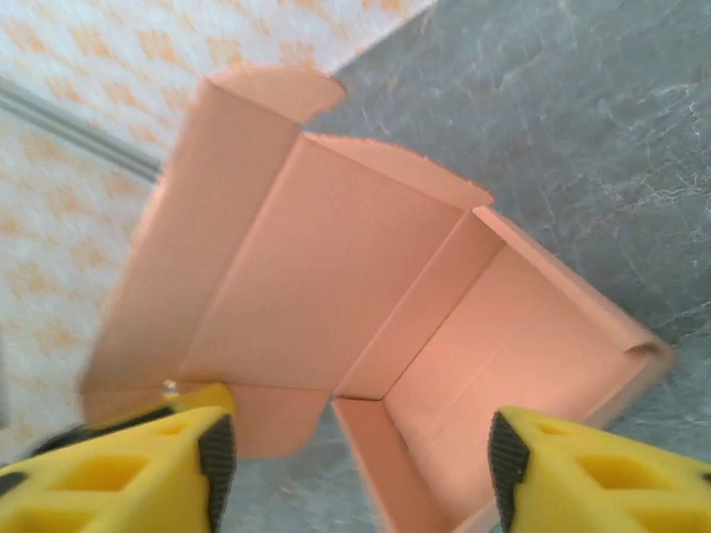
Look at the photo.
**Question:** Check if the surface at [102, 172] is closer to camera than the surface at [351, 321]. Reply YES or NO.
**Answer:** NO

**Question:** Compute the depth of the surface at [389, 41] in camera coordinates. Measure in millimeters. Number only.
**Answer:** 471

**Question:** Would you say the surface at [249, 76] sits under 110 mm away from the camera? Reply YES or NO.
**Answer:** NO

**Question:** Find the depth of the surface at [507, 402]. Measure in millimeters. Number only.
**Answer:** 229

